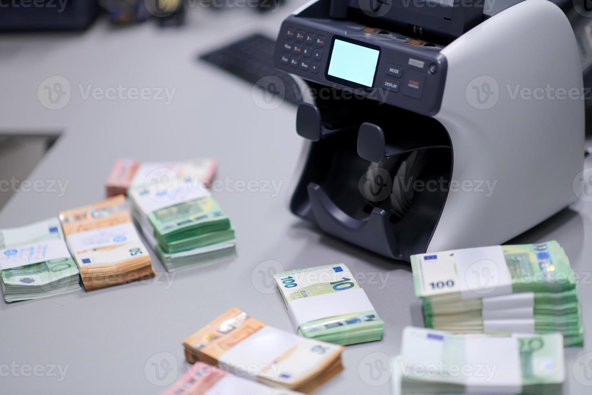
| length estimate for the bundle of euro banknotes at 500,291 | 0.152 metres |
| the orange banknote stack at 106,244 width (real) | 0.073 metres |
